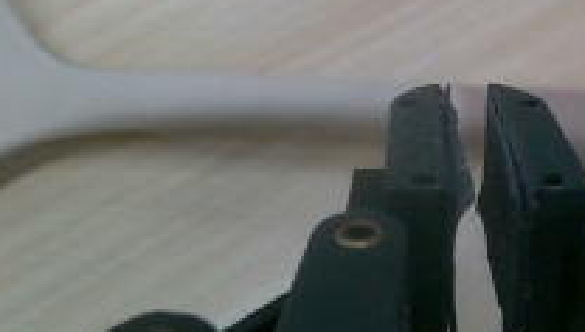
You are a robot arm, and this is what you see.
1. Need depth of the spoon at pixel 232,105 from the camera. (in cm) A rough figure will do.
The spoon at pixel 232,105 sits about 15 centimetres away.
2. need distance the spot at pixel 29,201 to the spoon at pixel 232,105
(in cm) A rough figure will do.
Straight line: 5 centimetres.
3. Distance of the spot at pixel 29,201 from the lens? (in cm) A rough figure will do.
Maybe 15 centimetres.
4. Give the depth of the spot at pixel 336,94 relative to the camera. (in cm) A rough figure will do.
I'd estimate 15 centimetres.
